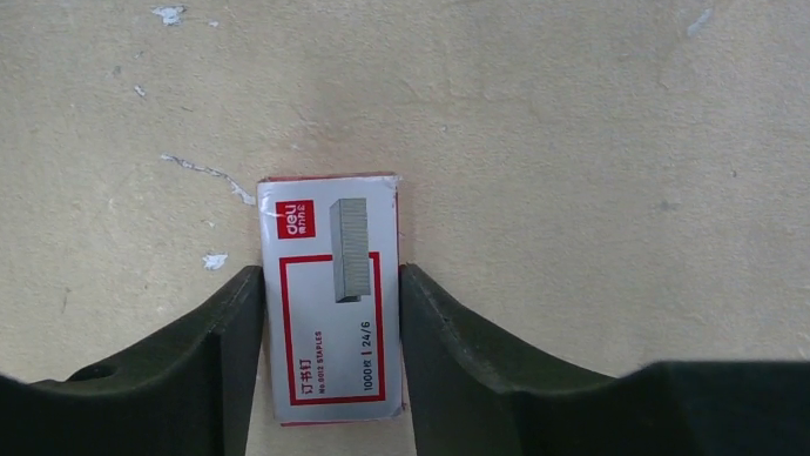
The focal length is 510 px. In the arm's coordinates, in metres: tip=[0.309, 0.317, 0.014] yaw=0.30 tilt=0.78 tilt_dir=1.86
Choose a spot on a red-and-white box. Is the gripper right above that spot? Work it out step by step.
Red-and-white box: at (331, 213)
Spot straight below the gripper: (330, 273)
Offset right in the picture ≈ 0.001 m
Offset up in the picture ≈ 0.019 m
Picture right, in the arm's axes = (cos(yaw), sin(yaw)) = (cos(0.30), sin(0.30)) = (0.955, 0.296)
Picture up, in the arm's axes = (-sin(yaw), cos(yaw)) = (-0.296, 0.955)
Move = offset right · picture right + offset up · picture up = 0.001 · (0.955, 0.296) + 0.019 · (-0.296, 0.955) = (-0.005, 0.018) m
Target = tip + move = (0.309, 0.317) + (-0.005, 0.018) = (0.304, 0.335) m
Length of the move = √((-0.005)² + 0.018²) = 0.019 m
Lined up (within 0.02 m)? 0.019 < 0.02, so yes
